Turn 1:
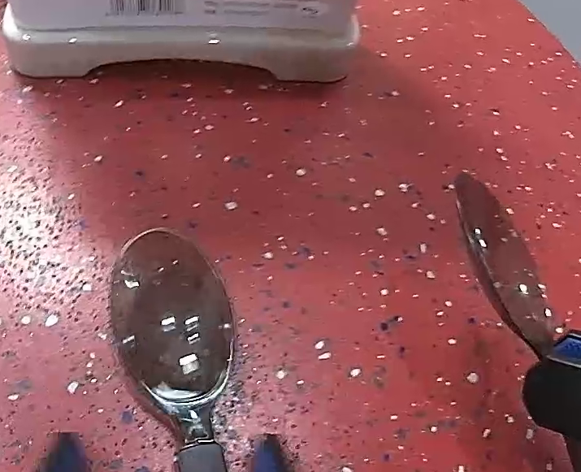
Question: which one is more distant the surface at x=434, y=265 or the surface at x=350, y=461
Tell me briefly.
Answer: I think the surface at x=434, y=265.

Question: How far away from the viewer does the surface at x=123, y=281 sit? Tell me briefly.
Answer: I'd say 13.4 cm.

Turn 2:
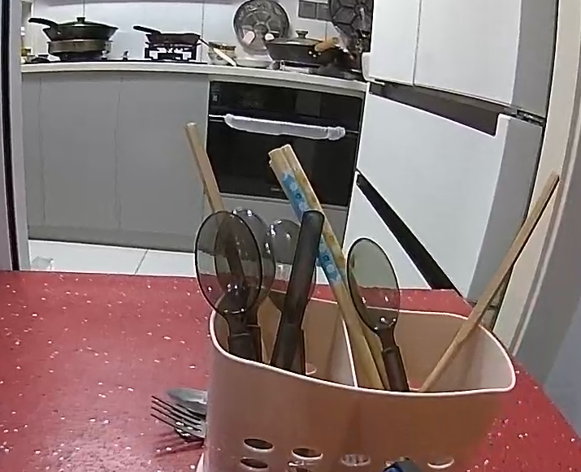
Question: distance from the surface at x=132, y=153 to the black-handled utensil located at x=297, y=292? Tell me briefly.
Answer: Best guess: 183.5 cm.

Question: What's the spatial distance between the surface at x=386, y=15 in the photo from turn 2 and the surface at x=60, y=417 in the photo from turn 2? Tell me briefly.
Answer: Close to 125.5 cm.

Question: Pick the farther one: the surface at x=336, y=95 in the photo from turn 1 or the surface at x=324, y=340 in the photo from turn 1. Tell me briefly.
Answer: It's the surface at x=336, y=95 in the photo from turn 1.

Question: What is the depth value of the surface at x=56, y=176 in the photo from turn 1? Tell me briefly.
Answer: About 16.2 cm from the camera.

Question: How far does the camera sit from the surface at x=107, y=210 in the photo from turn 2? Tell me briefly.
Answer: Looks like 203.4 cm.

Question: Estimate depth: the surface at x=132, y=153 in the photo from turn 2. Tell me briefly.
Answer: 195.7 cm.

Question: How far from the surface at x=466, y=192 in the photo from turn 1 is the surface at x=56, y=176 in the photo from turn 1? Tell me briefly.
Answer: Roughly 13.3 cm.

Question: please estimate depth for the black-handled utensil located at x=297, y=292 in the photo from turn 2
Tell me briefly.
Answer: 27.5 cm, roughly.

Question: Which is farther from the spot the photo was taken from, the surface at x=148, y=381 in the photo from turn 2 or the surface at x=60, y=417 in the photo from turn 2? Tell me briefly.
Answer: Farther: the surface at x=148, y=381 in the photo from turn 2

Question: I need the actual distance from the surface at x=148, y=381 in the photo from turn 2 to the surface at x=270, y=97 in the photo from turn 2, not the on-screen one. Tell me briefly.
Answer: Close to 166.8 cm.

